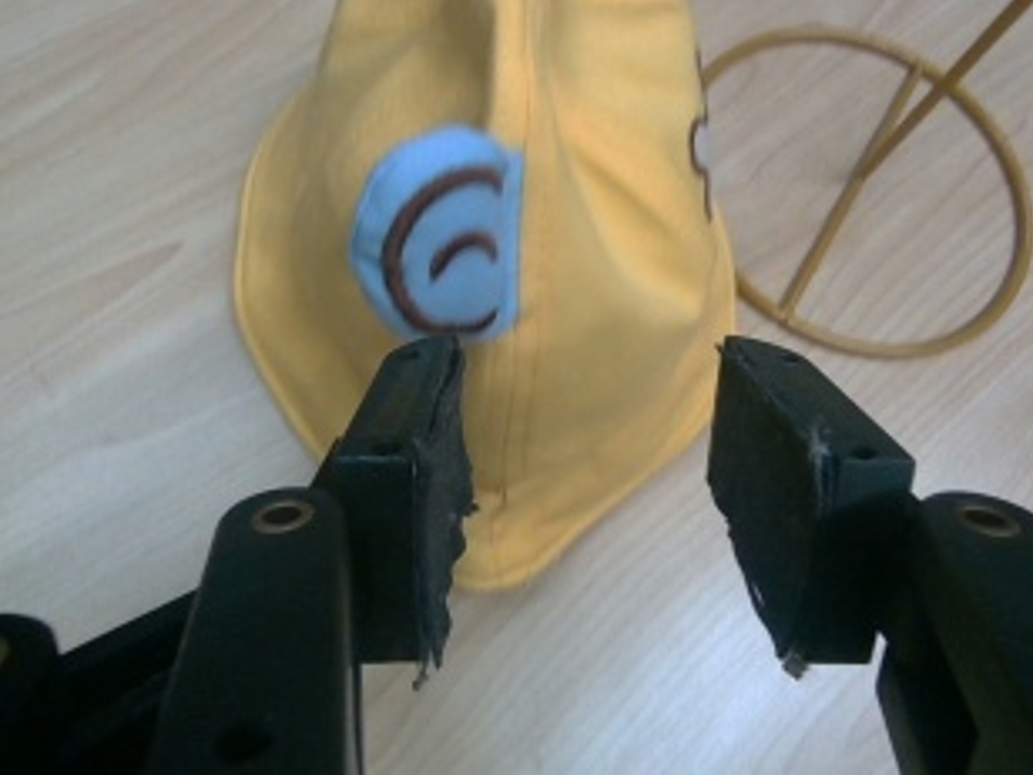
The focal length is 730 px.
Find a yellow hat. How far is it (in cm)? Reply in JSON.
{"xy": [477, 199], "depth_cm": 14.1}
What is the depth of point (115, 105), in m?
0.28
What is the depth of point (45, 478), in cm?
23.4
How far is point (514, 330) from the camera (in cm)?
16.3
